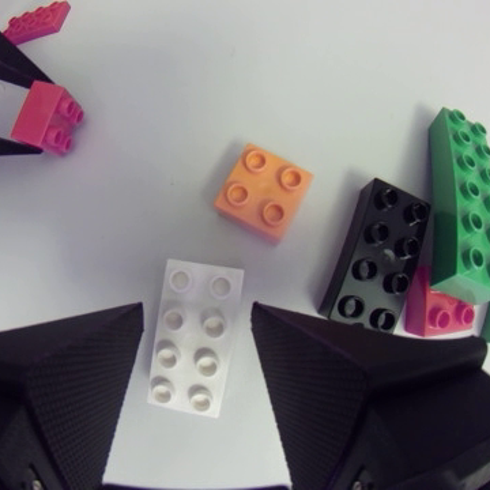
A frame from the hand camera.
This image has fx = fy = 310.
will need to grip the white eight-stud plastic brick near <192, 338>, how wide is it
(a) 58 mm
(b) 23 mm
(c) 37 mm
(c)

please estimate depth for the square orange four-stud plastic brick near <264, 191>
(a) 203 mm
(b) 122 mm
(b)

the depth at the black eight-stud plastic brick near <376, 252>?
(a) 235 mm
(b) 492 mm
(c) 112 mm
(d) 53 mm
(c)

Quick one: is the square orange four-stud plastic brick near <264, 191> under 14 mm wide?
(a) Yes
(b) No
(b)

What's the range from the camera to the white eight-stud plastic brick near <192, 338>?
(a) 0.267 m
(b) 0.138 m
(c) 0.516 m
(b)

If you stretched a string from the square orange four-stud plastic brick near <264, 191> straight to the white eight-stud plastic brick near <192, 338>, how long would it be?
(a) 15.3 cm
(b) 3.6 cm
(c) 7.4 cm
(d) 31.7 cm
(c)

